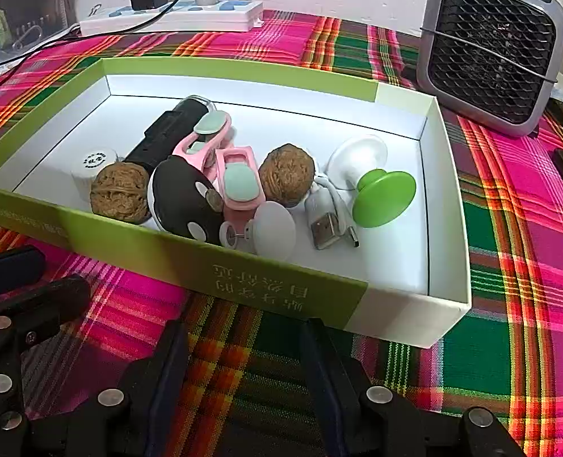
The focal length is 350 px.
**Question:** Which is further off, the spot at x=154, y=58 or the spot at x=190, y=347?
**Answer:** the spot at x=154, y=58

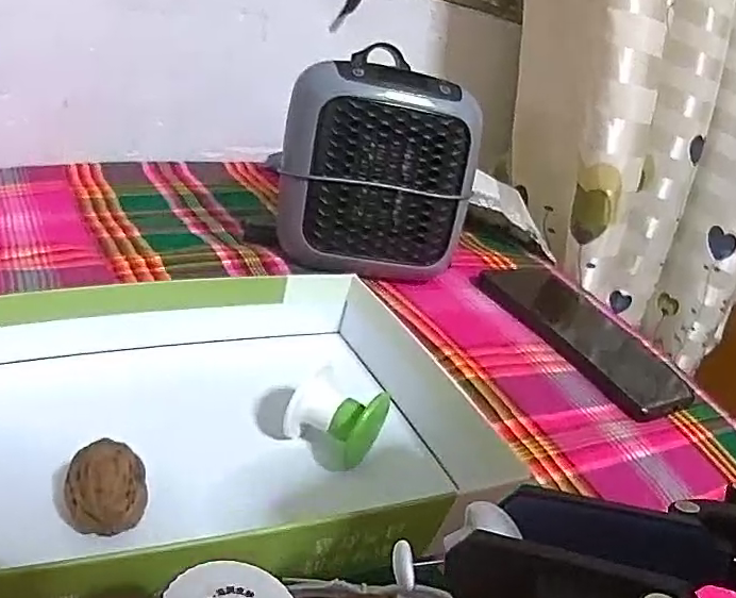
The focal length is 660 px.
**Question:** Which is further off, the spot at x=139, y=478 or the spot at x=447, y=310?
**Answer:** the spot at x=447, y=310

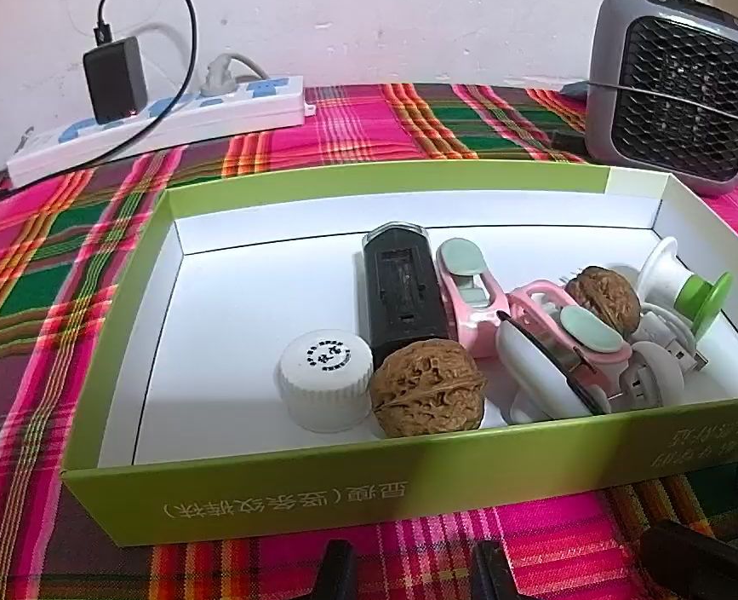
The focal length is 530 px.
**Question:** Which is further off, the spot at x=528, y=585 or the spot at x=582, y=32?
**Answer:** the spot at x=582, y=32

